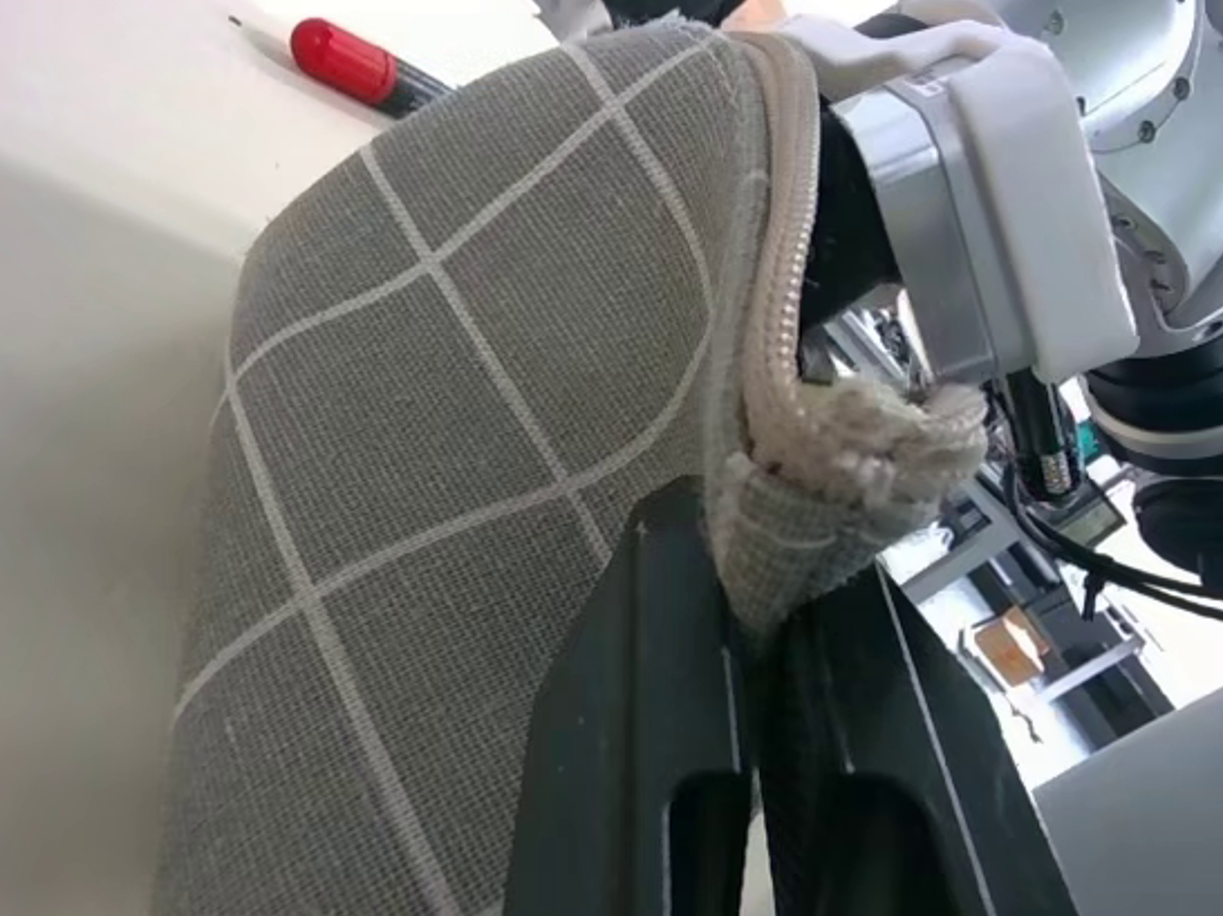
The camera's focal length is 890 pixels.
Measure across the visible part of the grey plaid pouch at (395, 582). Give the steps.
Actual size ≈ 10.9 cm
Edge pixels: (168, 816), (817, 148)
Size in the image = √((817 − 168)² + (816 − 148)²) = 931 px
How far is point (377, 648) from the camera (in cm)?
10.1
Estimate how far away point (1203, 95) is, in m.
0.187
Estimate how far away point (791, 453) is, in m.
0.060
